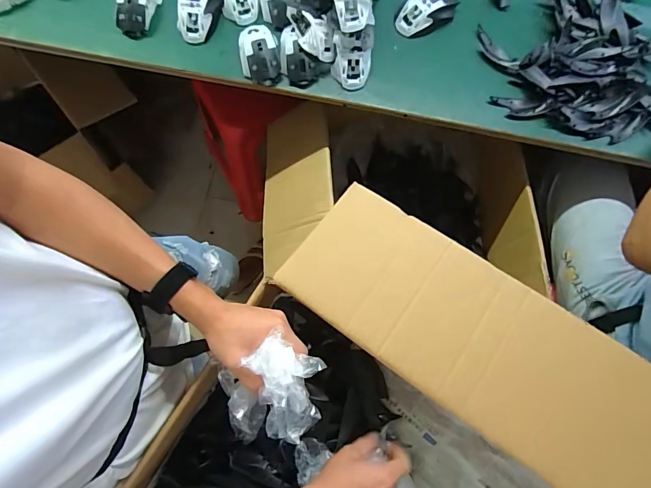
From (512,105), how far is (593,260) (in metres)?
0.320

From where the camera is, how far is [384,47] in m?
0.720

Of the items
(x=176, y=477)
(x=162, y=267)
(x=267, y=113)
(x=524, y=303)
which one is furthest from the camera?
(x=267, y=113)

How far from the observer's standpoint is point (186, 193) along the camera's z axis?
4.545ft

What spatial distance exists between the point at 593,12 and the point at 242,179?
888mm

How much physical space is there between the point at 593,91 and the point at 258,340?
0.681 m

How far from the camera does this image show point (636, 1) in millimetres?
735

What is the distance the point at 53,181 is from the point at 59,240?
56mm

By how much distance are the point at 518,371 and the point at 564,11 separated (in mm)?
636

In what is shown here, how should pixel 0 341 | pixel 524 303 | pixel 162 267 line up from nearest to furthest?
pixel 0 341 < pixel 162 267 < pixel 524 303

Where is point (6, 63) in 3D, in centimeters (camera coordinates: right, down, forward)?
(-94.8, -53.5, 113.6)

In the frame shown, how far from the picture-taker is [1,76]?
115.0 cm

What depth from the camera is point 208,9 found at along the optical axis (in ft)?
2.278

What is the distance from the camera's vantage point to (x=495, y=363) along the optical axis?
438 millimetres

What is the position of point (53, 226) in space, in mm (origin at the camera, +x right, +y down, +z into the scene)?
(-254, -16, 355)

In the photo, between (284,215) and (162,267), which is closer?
(162,267)

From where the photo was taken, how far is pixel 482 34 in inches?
27.80

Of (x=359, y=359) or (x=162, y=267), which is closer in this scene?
(x=162, y=267)

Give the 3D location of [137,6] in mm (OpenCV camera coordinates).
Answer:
(-335, -420, 687)

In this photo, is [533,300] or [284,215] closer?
[533,300]

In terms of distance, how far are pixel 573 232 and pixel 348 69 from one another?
20.22 inches

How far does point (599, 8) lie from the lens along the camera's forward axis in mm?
682

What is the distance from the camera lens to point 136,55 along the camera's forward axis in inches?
27.67
